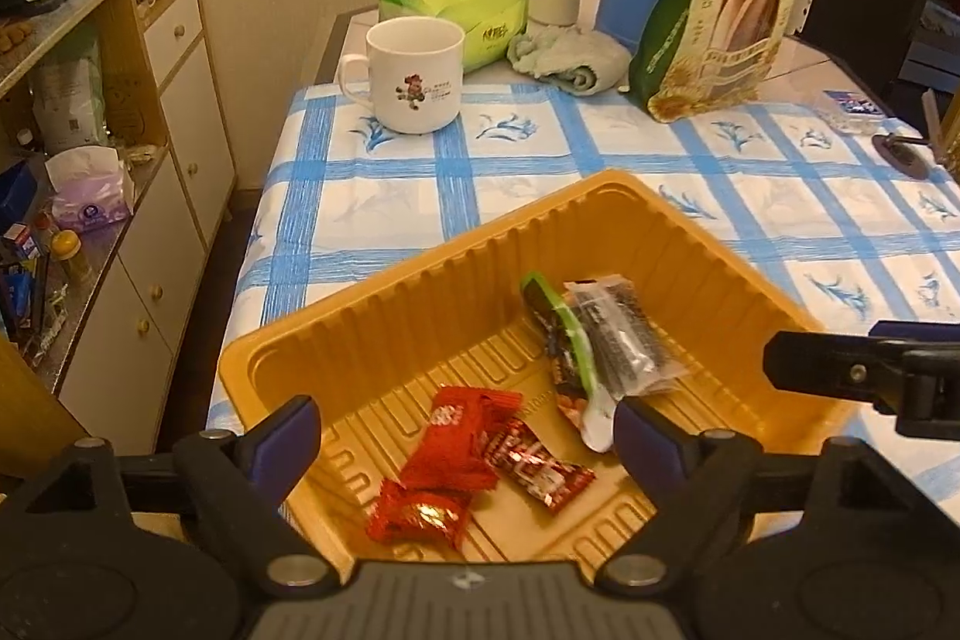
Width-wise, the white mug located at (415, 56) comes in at 10.5 cm.
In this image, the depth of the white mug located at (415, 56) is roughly 43.5 cm.
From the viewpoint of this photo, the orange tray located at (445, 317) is 32.0 cm away.
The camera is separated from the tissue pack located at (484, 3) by 55.4 cm.
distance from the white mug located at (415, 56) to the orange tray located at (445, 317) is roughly 22.8 cm
